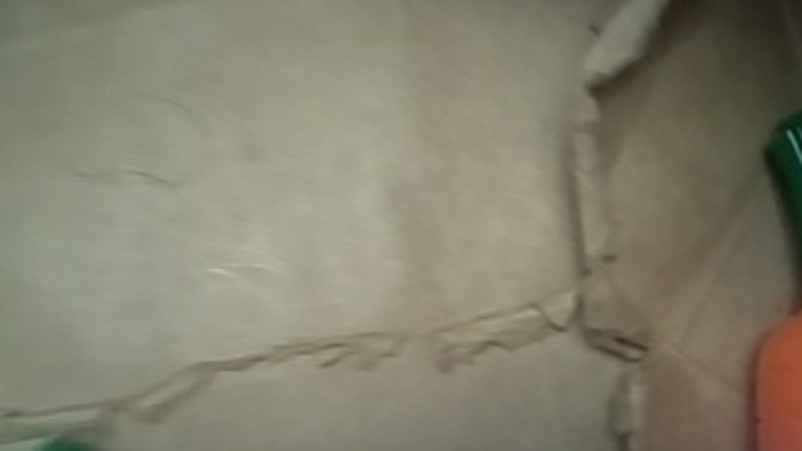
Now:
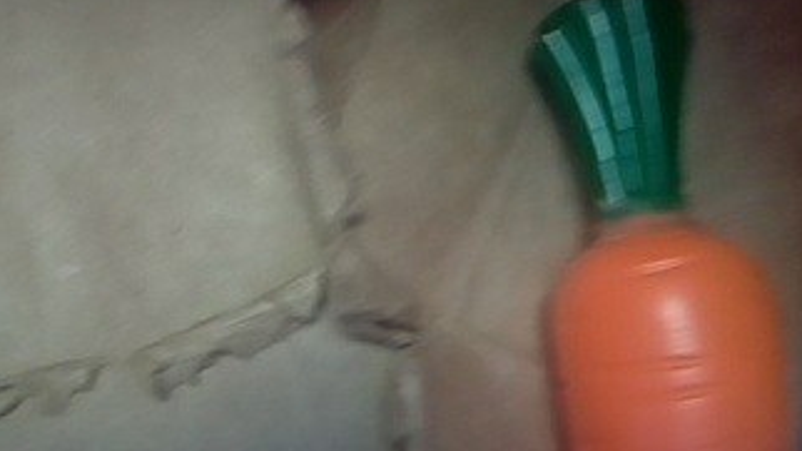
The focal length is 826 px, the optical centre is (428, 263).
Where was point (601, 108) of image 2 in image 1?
out of view
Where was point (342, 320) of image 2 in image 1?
[588, 332]
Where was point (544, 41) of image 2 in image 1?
[786, 136]
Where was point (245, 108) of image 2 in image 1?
[533, 156]
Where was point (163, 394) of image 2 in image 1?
[445, 368]
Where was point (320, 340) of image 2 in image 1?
[568, 344]
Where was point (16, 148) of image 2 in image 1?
[362, 168]
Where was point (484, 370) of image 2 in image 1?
[695, 390]
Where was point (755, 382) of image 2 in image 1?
out of view
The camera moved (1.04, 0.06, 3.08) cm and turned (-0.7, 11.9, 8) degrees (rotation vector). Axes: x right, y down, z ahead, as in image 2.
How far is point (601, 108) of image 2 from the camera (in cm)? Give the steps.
In image 1: out of view, so can't triangulate
Depth ≈ 11.0 cm
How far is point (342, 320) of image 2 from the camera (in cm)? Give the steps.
In image 1: (588, 332)
Lens distortion: small
Without the rotation = (588, 332) rotated by (0.7, -11.9, -8) degrees = (422, 310)
Parallax in x = 422 - 342 = 80 px
Pixels from centre = 422 - 428 = -6 px
Depth = (focal length * move right - pixels from centre * move ahead) / parallax = (826 * 1.04 - (-6) * 3.08) / 80 = (859.04 - (-18.48)) / 80 = 877.52 / 80 = 11.0 cm
